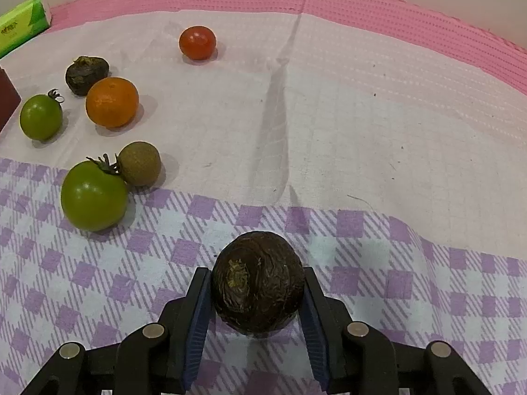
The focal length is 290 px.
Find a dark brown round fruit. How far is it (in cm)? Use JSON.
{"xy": [257, 282], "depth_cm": 10.1}
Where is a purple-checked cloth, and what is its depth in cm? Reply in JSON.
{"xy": [441, 282], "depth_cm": 12.3}
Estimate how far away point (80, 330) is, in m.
0.113
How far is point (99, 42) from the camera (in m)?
0.257
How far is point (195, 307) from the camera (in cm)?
9.0
